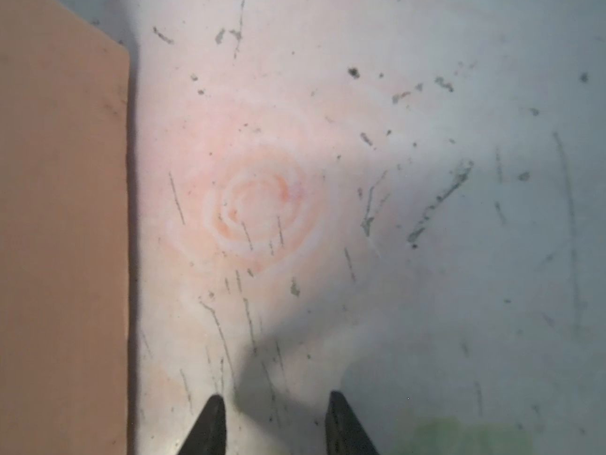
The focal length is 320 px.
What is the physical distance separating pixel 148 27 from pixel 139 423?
13.3cm

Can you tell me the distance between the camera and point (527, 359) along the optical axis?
9.4 centimetres

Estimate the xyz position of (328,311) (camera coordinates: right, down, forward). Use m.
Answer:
(0.007, 0.025, 0.100)

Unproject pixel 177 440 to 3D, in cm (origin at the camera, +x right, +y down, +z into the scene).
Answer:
(-4.3, 6.8, 10.4)

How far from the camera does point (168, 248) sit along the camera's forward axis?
107mm

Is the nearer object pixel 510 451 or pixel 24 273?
pixel 24 273

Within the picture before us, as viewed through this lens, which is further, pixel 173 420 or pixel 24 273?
pixel 173 420

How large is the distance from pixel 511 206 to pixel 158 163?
112 mm

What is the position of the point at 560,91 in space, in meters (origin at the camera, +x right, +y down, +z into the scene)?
(0.071, -0.036, 0.097)

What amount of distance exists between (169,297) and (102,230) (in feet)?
0.10

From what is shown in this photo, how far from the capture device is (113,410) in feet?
0.32

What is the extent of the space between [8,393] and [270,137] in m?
0.10

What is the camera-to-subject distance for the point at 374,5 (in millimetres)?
104

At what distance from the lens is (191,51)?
0.360 ft

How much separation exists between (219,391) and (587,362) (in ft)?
0.34

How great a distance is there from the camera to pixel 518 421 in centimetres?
9.4

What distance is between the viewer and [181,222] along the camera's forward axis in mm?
107

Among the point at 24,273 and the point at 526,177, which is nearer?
the point at 24,273

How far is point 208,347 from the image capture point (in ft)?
0.34

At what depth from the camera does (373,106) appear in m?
0.10

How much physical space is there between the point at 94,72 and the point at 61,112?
19mm
